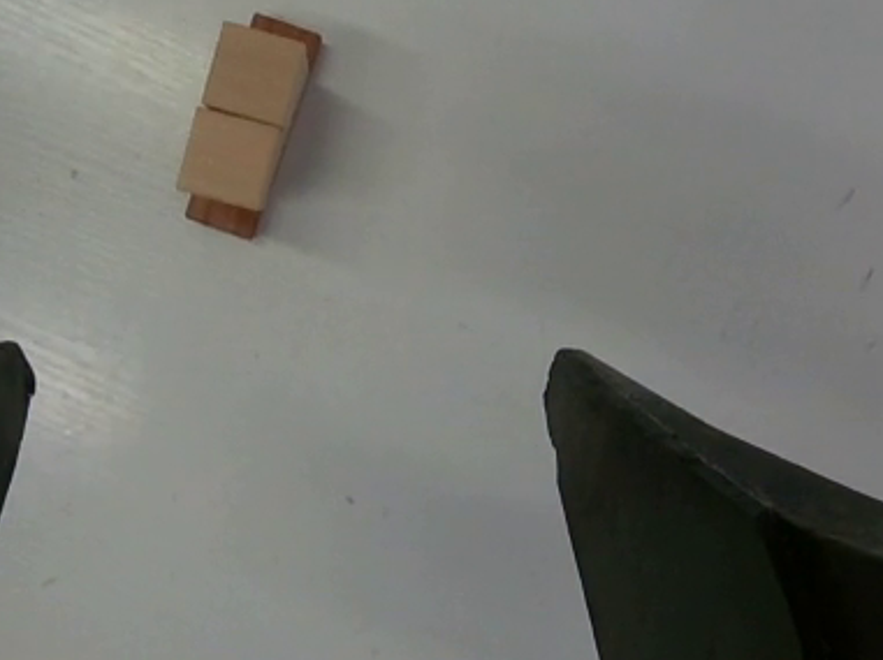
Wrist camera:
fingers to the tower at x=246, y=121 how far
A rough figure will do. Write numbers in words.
Seven inches

